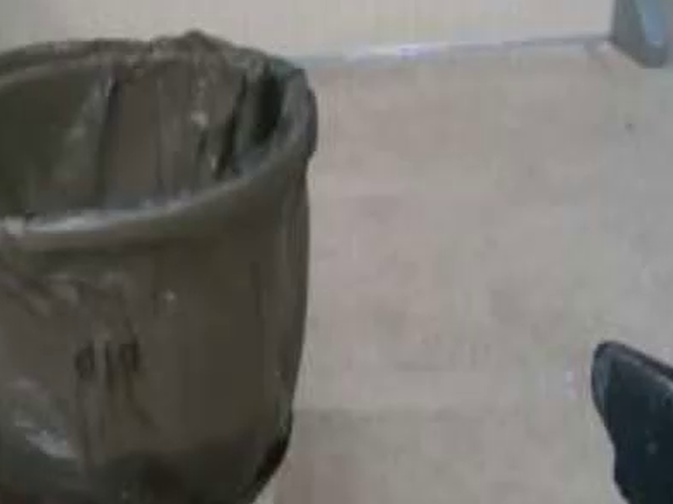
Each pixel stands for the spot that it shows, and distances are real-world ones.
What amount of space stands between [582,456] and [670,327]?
0.673ft

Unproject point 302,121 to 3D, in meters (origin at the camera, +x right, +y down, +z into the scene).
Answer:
(-0.020, -0.054, 0.488)

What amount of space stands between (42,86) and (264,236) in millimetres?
225

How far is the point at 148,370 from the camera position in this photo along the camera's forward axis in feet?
1.39

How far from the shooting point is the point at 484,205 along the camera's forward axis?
3.528ft

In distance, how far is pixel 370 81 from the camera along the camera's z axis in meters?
1.43

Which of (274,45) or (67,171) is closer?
(67,171)

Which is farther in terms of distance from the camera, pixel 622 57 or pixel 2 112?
pixel 622 57

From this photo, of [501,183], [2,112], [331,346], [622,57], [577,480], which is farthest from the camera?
[622,57]

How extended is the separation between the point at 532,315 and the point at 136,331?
54.7 centimetres

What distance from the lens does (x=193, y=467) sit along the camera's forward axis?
1.491 feet

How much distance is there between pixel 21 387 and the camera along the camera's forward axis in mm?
412

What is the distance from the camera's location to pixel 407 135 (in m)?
1.26

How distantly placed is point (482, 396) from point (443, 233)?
0.28 meters

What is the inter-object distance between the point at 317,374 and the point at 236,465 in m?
0.32

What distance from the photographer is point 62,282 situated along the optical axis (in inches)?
15.39

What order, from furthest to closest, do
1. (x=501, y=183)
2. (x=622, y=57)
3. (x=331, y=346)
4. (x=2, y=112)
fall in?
(x=622, y=57), (x=501, y=183), (x=331, y=346), (x=2, y=112)

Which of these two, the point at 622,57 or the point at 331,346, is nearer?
the point at 331,346

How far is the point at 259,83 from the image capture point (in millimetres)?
566

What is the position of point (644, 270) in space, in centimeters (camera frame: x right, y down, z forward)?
(30.5, 1.9, 95.4)

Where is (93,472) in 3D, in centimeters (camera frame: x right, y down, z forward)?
(-12.5, 8.6, 42.6)

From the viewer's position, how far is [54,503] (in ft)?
1.42

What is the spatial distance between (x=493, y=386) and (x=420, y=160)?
0.44 m
